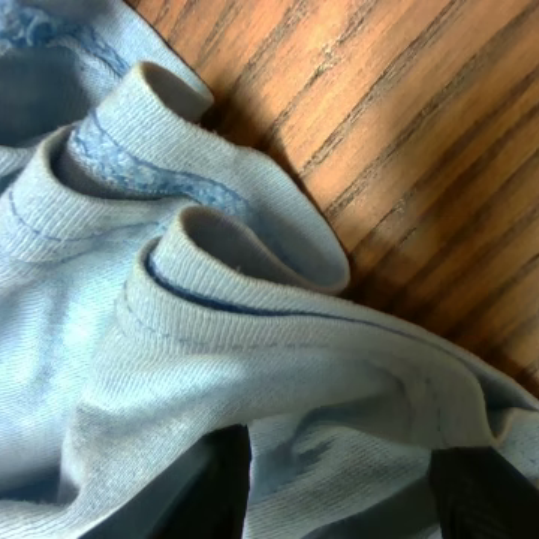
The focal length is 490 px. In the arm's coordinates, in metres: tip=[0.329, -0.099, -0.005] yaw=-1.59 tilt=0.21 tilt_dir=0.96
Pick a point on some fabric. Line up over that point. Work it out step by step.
Fabric: at (107, 261)
Going straight down, the gripper lands at: (339, 445)
Offset right in the picture: about -0.043 m
Offset up in the picture: about 0.036 m
Picture right, in the arm's axes = (cos(yaw), sin(yaw)) = (cos(-1.59), sin(-1.59)) = (-0.019, -1.000)
Picture up, in the arm's axes = (-sin(yaw), cos(yaw)) = (1.000, -0.019)
Move = offset right * picture right + offset up * picture up = -0.043 * (-0.019, -1.000) + 0.036 * (1.000, -0.019) = (0.037, 0.042) m
New position = tip + move = (0.329, -0.099) + (0.037, 0.042) = (0.366, -0.057) m
Length of the move = sqrt(0.037^2 + 0.042^2) = 0.056 m
Lined up before the move (within 0.02 m)? 0.056 >= 0.02, so no
